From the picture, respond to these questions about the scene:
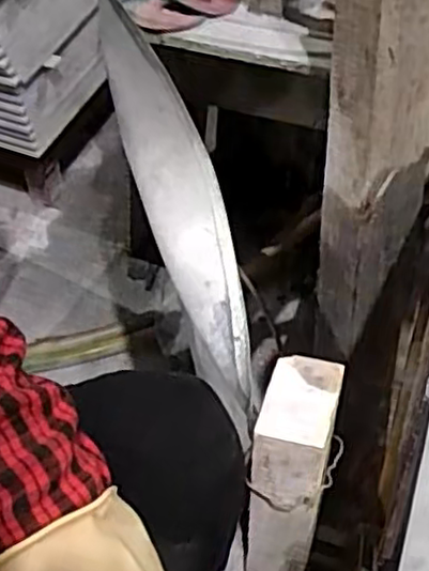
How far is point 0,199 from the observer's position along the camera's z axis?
60.69 inches

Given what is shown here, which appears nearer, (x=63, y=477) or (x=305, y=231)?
(x=63, y=477)

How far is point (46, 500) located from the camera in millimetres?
347

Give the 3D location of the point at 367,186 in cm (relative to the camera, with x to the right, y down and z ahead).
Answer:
(15.4, -9.8, 77.3)

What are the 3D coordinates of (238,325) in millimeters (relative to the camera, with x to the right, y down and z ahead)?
(20, 34, 624)

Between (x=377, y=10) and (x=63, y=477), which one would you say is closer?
(x=63, y=477)

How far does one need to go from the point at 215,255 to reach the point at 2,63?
2.488 ft

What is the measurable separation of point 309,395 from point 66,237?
109.2 cm

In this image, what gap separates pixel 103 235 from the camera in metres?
1.545

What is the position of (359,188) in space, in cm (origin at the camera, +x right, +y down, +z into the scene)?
(14.8, -9.7, 77.9)

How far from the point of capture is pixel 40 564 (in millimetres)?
339

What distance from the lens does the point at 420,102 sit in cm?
74.6

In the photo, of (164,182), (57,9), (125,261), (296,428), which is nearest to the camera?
(296,428)

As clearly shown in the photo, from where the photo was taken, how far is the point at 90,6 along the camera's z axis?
4.537 ft

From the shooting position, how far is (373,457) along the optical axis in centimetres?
78.3

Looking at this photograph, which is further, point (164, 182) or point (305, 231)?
point (305, 231)

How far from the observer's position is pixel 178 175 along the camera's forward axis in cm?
76.3

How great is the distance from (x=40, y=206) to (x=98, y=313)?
0.292 meters

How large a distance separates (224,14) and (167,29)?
0.219ft

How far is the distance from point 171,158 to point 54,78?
71.0 centimetres

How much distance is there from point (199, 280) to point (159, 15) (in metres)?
0.348

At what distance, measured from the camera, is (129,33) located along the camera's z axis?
0.818m

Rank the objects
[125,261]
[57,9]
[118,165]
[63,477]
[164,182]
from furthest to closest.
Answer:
[118,165] → [125,261] → [57,9] → [164,182] → [63,477]
